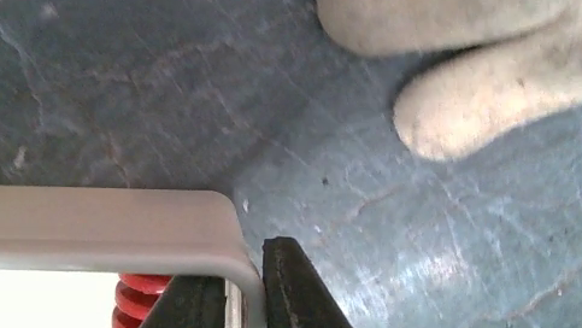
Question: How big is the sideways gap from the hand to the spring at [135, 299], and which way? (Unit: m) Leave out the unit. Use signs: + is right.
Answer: -0.023

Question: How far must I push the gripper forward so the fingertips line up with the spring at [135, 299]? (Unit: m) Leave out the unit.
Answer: 0.016

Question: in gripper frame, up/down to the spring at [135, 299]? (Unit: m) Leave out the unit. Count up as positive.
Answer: -0.026

